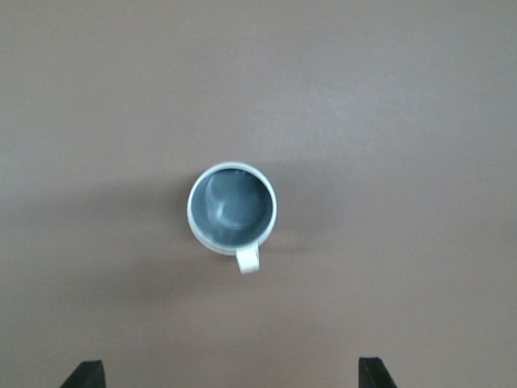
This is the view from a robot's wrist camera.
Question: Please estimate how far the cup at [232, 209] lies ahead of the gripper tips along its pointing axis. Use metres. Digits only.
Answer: 0.325

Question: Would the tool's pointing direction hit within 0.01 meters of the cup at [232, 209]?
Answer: nope

